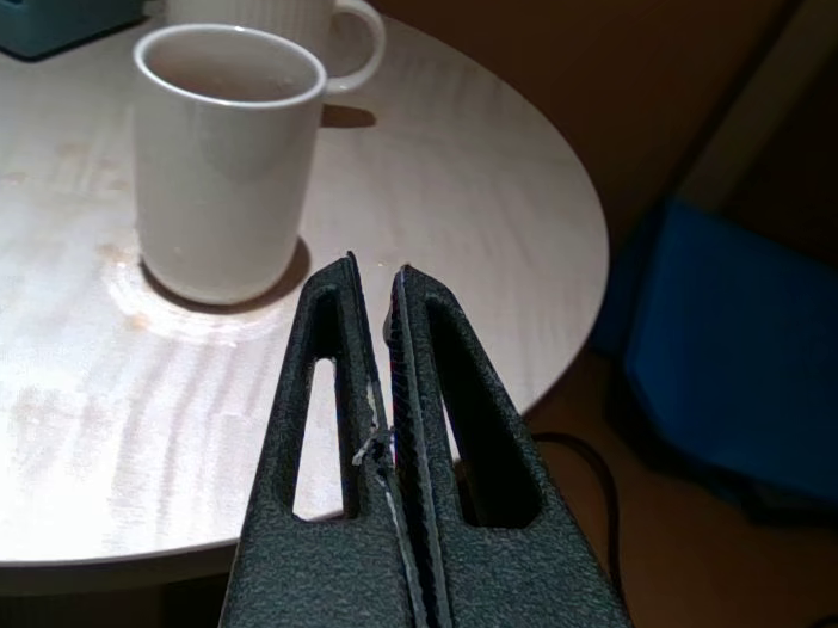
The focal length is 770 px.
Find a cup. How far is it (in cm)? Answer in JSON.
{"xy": [225, 166], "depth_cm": 27.6}
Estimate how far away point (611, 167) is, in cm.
83.2
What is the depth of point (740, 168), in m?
0.784
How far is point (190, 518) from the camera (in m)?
0.260
